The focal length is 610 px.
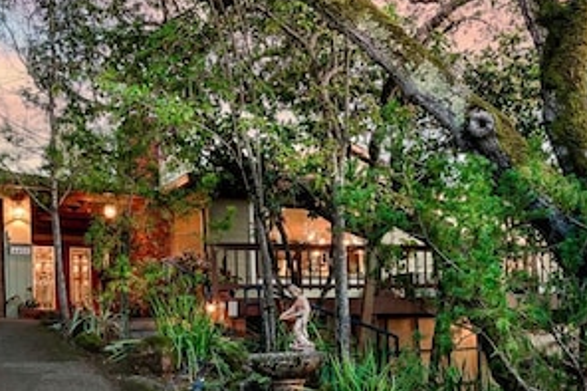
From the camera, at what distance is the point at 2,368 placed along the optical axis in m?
5.82

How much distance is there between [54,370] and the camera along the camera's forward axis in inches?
235

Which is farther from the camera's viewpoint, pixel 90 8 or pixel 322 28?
pixel 90 8

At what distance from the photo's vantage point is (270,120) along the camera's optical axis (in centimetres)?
569

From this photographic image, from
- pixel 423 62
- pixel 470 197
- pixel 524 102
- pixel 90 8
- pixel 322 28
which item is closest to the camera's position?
pixel 470 197

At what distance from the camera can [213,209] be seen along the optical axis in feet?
38.5

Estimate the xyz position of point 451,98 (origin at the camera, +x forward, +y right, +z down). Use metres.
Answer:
(4.45, 0.97, -0.60)

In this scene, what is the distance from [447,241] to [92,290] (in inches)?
356

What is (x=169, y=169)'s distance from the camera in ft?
25.1

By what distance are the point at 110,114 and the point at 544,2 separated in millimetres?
4883

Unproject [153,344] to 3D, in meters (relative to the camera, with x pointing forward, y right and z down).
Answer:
(6.38, -1.51, 1.61)

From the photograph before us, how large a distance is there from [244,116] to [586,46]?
94.7 inches

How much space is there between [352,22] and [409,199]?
63.7 inches

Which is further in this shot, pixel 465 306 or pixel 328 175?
pixel 328 175

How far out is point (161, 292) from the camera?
323 inches

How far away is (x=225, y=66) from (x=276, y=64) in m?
1.95

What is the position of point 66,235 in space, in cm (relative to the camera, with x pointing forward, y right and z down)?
(1222, -475, 80)

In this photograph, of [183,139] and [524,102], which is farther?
[524,102]

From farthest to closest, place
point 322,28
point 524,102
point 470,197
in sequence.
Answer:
point 524,102 → point 322,28 → point 470,197

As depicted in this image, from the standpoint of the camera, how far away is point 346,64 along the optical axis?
574 cm

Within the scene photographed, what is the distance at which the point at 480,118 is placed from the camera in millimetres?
4368

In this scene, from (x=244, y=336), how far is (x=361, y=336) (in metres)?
1.76

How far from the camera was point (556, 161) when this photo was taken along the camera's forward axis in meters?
4.55
